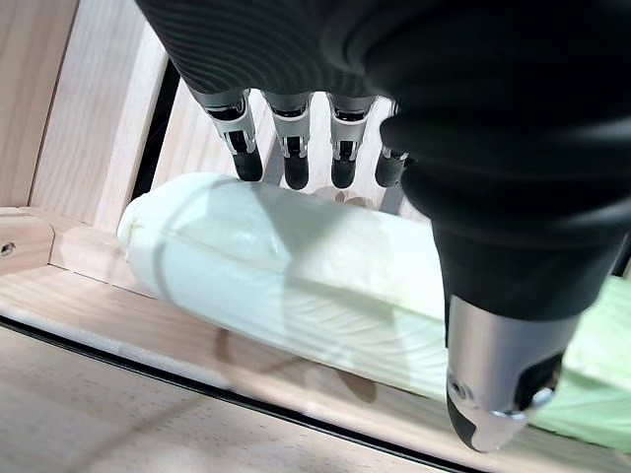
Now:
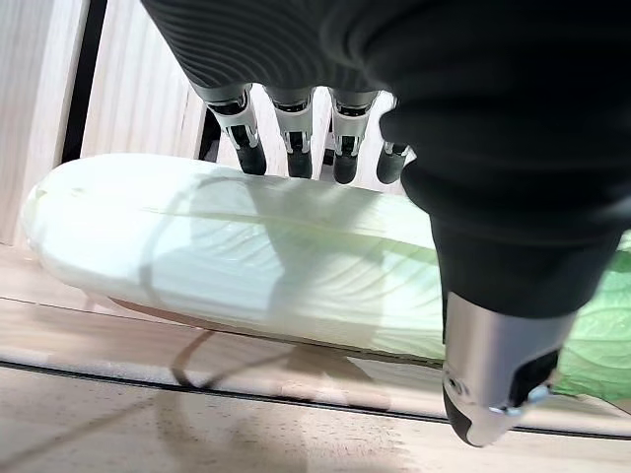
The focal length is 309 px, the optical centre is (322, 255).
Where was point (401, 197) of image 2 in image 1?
hidden
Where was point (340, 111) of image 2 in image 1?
on the gripper
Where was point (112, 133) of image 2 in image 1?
[187, 151]
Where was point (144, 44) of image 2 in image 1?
hidden
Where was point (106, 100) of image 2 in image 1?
[185, 118]
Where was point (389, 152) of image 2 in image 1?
on the gripper
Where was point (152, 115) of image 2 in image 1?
hidden
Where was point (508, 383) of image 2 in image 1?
on the gripper
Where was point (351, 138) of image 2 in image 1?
on the gripper
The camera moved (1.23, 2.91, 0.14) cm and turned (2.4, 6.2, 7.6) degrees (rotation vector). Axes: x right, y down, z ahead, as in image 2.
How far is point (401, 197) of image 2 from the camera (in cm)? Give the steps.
Same point in image 1: hidden, so can't triangulate
Estimated depth: about 12.8 cm
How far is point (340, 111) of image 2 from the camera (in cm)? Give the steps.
Same point in image 1: it moves with the camera, so can't triangulate
Estimated depth: about 12.8 cm
